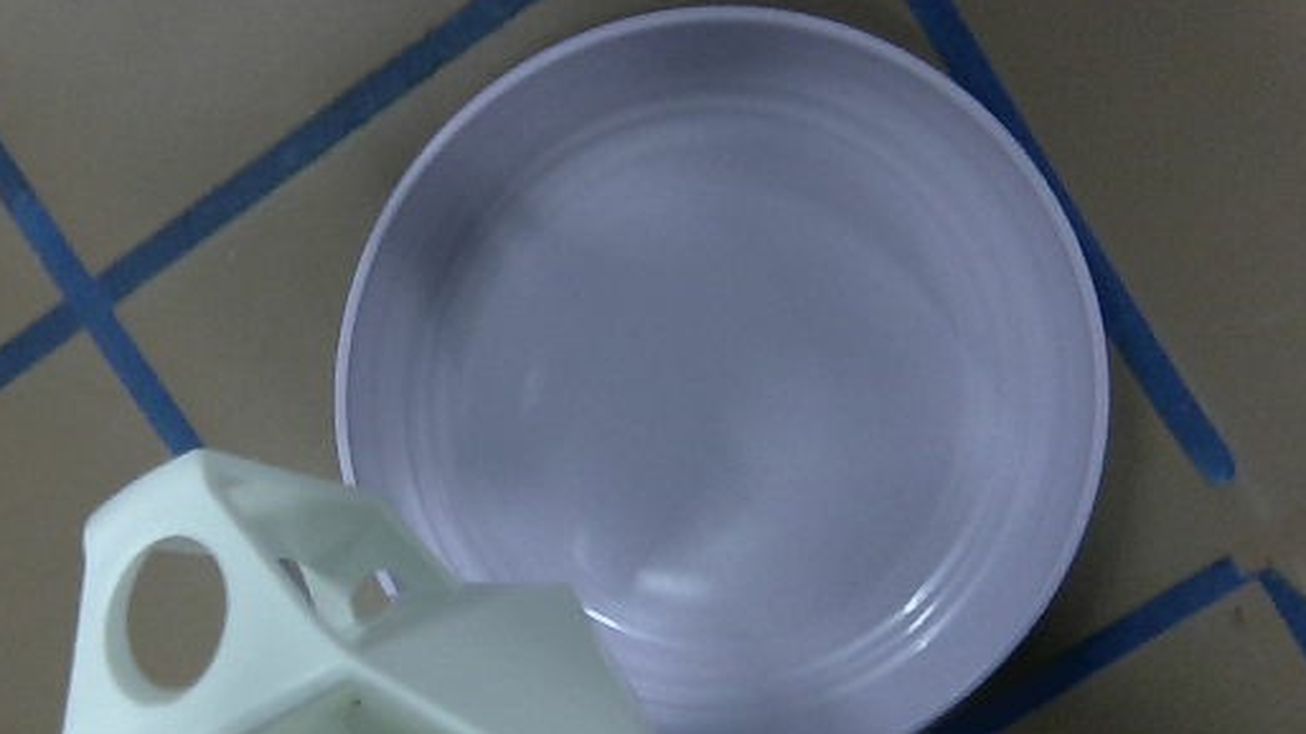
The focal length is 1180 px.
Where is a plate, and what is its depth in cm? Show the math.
Pixel: (722, 339)
Endpoints: (464, 109), (1029, 625)
Apparent span = √((1029 - 464)² + (625 - 109)²) = 765 px
Physical span ≈ 19.7 cm
Depth = focal length × physical span / apparent span = 1180 × 19.7 / 765 = 30.4 cm
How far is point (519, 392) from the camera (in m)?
0.32
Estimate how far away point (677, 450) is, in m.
0.33
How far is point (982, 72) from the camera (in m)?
0.31
